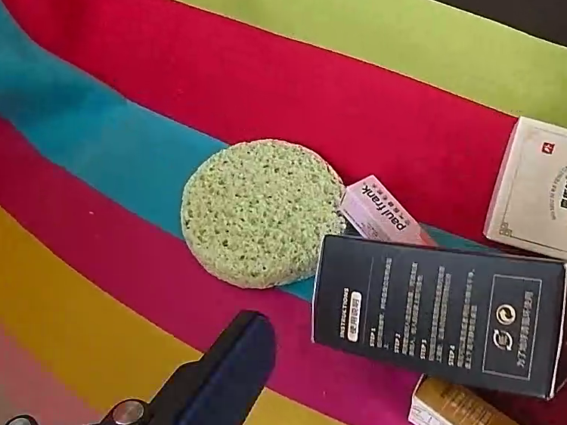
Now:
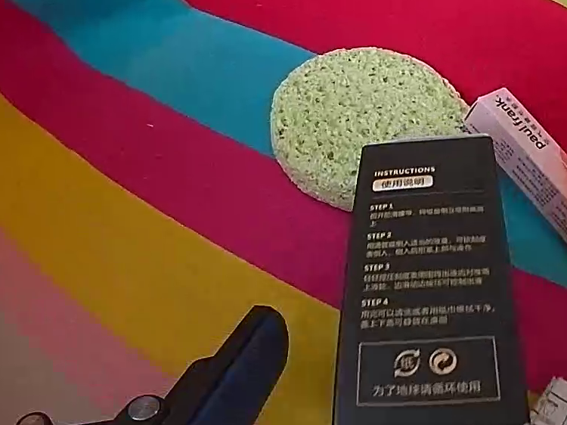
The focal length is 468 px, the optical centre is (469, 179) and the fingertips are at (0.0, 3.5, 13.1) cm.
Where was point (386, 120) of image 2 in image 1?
[273, 209]
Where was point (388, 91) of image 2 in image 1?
[278, 181]
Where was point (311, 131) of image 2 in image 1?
[211, 221]
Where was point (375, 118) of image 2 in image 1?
[264, 207]
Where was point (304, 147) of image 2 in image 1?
[204, 235]
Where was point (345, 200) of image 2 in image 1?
[237, 280]
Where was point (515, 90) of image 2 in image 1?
[387, 175]
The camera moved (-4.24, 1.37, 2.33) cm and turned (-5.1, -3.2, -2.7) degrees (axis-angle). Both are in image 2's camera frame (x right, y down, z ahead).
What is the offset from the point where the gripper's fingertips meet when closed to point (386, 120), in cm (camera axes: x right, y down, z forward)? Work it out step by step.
Same point in image 1: (273, 209)
Lens distortion: too large to triangulate
Depth by eye: about 17.0 cm
Right of the camera = (x - centre x) * depth / focal length = (386 - 469) * 17.0 / 468 = -3.0 cm
Down from the camera = (y - centre y) * depth / focal length = (120 - 179) * 17.0 / 468 = -2.1 cm
From the fingertips = (right, down, depth) - fingertips = (-3.0, -2.1, 17.0) - (0.0, 3.5, 13.1) = (-3.0, -5.6, 3.9) cm
Would the fingertips close on that exact spot? no
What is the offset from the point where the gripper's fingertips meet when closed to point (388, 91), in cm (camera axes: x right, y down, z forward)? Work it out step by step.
Same point in image 1: (278, 181)
Lens distortion: too large to triangulate
Depth by eye: about 18.0 cm
Right of the camera = (x - centre x) * depth / focal length = (388 - 469) * 18.0 / 468 = -3.1 cm
Down from the camera = (y - centre y) * depth / focal length = (91 - 179) * 18.0 / 468 = -3.4 cm
From the fingertips = (right, down, depth) - fingertips = (-3.1, -3.4, 18.0) - (0.0, 3.5, 13.1) = (-3.1, -6.9, 4.9) cm
Would the fingertips close on that exact spot? no
